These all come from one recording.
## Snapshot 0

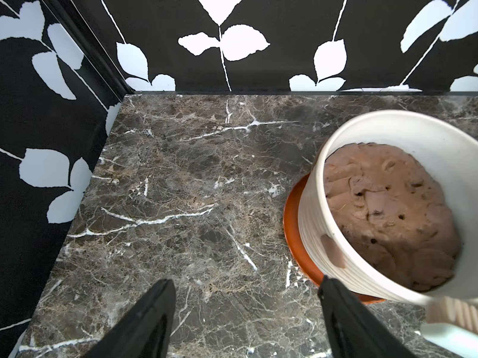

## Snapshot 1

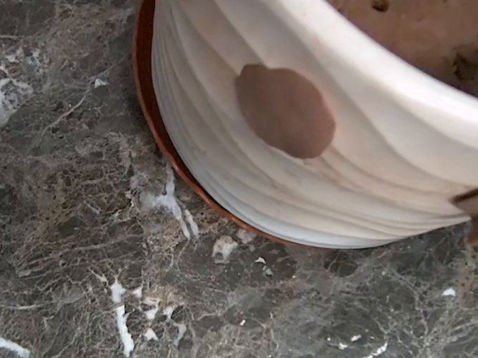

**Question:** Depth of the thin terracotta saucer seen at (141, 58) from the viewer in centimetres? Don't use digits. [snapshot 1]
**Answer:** twenty-eight centimetres

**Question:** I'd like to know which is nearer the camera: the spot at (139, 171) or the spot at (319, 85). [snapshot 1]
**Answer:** the spot at (319, 85)

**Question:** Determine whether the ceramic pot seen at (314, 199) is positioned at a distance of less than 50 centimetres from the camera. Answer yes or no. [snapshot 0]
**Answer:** yes

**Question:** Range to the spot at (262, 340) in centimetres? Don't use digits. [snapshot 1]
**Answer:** twenty-seven centimetres

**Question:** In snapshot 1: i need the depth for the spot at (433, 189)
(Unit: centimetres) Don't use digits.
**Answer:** sixteen centimetres

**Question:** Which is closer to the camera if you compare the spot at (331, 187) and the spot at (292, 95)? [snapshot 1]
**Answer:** the spot at (292, 95)

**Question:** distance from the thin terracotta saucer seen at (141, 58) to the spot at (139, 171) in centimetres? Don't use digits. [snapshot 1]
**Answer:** six centimetres

